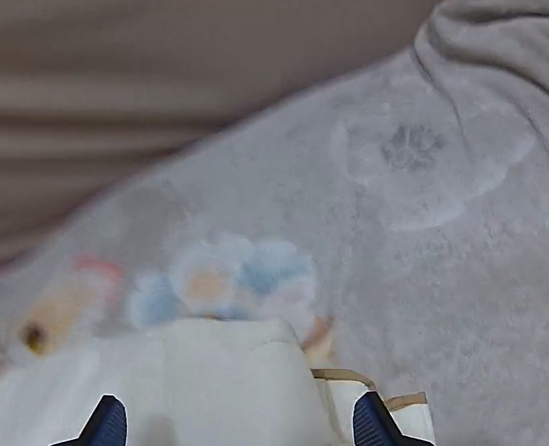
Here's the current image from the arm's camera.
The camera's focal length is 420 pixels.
the depth at the point at [312, 286]?
330 millimeters
the depth at the point at [250, 305]?
340 millimeters
the depth at the point at [478, 202]?
321 millimeters
the depth at the point at [106, 176]?
531 millimeters
the depth at the point at [114, 320]?
379 millimeters
